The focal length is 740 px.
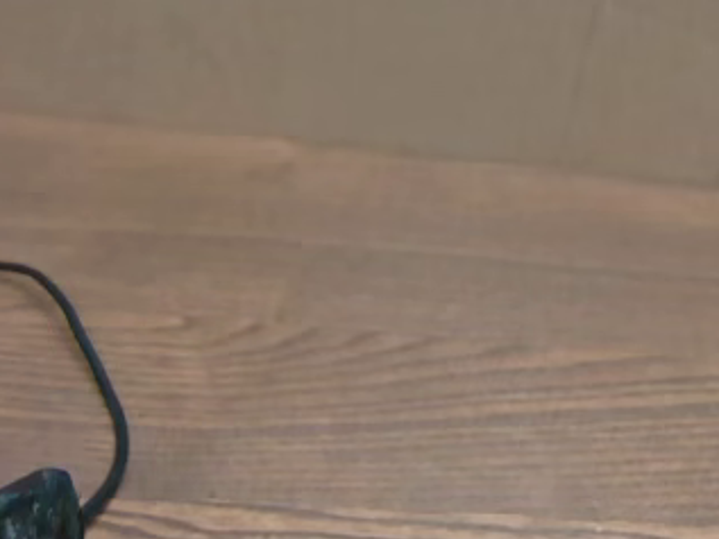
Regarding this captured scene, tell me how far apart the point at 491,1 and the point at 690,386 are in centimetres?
32.5

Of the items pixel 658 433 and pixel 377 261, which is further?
pixel 377 261

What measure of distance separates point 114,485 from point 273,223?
23.0cm

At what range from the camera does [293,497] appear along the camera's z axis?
307 mm

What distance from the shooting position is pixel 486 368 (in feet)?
1.266

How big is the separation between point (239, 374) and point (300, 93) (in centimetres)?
29.3

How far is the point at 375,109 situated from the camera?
1.951ft

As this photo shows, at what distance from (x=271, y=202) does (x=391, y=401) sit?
0.214 m

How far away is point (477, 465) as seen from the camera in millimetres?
327

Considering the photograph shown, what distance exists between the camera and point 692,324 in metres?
0.432

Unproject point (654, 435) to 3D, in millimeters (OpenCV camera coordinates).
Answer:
(145, 82, 349)

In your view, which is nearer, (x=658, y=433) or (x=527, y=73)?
(x=658, y=433)

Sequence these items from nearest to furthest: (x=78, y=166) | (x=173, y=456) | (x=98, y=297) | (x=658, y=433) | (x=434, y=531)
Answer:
1. (x=434, y=531)
2. (x=173, y=456)
3. (x=658, y=433)
4. (x=98, y=297)
5. (x=78, y=166)

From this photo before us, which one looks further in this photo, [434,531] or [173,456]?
[173,456]

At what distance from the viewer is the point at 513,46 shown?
563 mm

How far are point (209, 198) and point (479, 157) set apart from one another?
0.225 m

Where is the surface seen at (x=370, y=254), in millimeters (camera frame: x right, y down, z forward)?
(9, -10, 475)

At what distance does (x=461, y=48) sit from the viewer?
22.31 inches

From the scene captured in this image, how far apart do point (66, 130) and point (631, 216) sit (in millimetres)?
443

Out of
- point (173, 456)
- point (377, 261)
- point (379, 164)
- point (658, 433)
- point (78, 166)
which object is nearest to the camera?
point (173, 456)

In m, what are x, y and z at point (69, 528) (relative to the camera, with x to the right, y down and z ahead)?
(-0.036, 0.033, 0.098)

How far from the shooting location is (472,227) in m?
0.516

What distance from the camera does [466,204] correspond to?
1.791 feet
